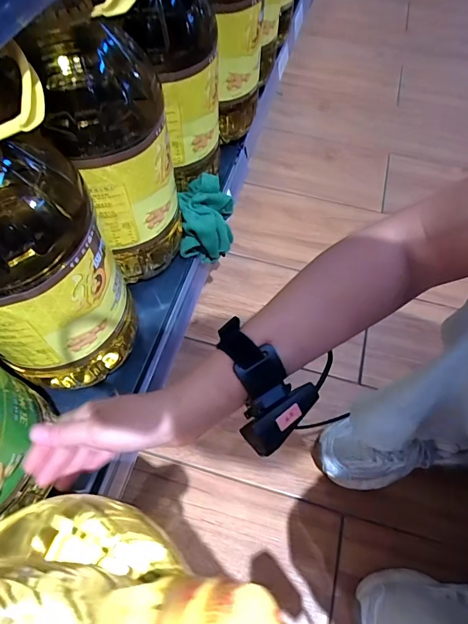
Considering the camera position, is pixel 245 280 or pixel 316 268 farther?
pixel 245 280

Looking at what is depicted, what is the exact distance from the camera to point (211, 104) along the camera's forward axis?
524 millimetres

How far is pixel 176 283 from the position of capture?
577mm

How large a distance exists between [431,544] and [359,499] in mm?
111

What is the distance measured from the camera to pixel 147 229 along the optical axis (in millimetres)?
474

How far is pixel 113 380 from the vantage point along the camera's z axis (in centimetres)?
49.6

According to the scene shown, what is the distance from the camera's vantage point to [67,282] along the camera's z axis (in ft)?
1.053

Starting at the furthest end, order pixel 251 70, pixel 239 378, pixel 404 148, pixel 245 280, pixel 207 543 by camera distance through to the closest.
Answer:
pixel 404 148
pixel 245 280
pixel 251 70
pixel 207 543
pixel 239 378

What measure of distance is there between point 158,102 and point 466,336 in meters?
0.353

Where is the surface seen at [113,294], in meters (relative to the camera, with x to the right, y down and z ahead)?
(-0.123, -0.018, 0.402)

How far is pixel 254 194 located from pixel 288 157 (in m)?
0.150

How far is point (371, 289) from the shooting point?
0.314 m

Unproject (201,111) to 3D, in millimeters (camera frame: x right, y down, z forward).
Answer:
(-42, -261, 513)

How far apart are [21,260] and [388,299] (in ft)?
0.947

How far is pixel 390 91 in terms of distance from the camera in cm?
111.4

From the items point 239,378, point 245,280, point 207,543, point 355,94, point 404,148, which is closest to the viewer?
point 239,378

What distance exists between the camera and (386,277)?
310 mm

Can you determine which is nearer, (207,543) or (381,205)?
(207,543)

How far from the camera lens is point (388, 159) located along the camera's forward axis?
0.947 meters

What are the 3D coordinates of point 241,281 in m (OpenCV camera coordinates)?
(0.014, -0.059, 0.760)

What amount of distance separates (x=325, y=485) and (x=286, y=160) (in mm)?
714

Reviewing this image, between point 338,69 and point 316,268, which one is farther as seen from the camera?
point 338,69

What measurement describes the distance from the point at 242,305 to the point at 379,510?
38.9 cm
